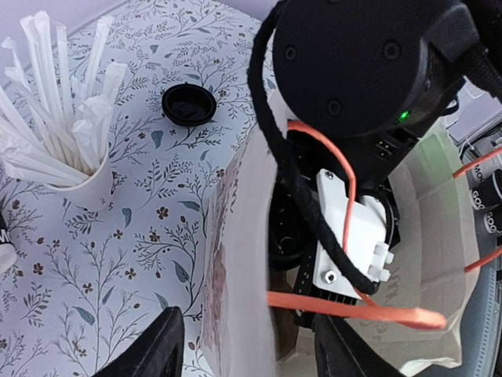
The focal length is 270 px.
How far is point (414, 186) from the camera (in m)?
0.198
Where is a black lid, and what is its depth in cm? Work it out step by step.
Pixel: (189, 105)
Endpoints: (162, 104), (216, 104)
Span in pixels = 216 - 162 = 54 px
Real span: about 8.7 cm
Distance = focal length * real span / span in pixels = 270 * 8.7 / 54 = 43.5 cm
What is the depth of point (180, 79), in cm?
45.4
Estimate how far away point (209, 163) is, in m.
0.399
